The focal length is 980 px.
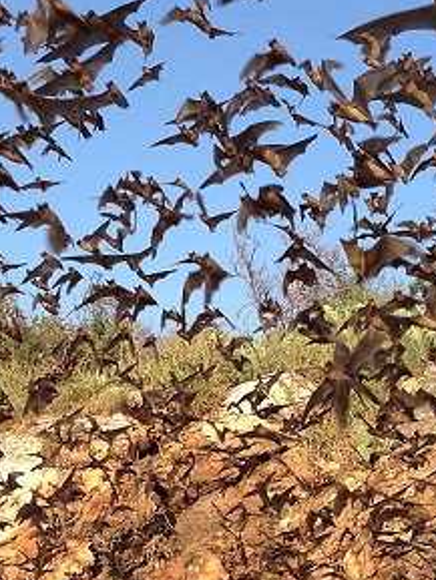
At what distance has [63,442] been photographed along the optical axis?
7.28 meters

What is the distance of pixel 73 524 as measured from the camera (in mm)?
7163

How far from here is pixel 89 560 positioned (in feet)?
22.6

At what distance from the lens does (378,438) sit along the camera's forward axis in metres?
7.56

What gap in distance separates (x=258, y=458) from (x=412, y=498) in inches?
49.2

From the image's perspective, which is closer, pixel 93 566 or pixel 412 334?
pixel 93 566

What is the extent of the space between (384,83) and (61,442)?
4223 millimetres

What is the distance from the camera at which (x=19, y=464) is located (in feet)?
27.0

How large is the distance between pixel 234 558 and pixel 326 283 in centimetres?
897

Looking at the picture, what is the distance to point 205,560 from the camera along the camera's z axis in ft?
22.5

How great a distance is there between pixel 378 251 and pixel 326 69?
5.32 ft

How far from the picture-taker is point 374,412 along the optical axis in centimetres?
813

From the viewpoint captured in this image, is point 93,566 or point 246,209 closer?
point 246,209

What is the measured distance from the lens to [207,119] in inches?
225

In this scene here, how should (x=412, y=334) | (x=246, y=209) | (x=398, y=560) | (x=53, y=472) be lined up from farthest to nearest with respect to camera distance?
(x=412, y=334) → (x=53, y=472) → (x=398, y=560) → (x=246, y=209)

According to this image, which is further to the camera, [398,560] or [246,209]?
[398,560]

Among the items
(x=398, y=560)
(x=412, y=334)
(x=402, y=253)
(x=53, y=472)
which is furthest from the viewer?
(x=412, y=334)

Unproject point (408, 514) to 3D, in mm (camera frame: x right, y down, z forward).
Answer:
(1188, 1401, 6096)

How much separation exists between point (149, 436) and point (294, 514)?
146cm

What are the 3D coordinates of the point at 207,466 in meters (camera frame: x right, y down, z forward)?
(-0.07, 1.38, 7.58)

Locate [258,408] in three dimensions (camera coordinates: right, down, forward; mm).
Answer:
(334, 987, 8154)

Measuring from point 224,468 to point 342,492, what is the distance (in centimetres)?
250

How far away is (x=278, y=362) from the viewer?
953 cm
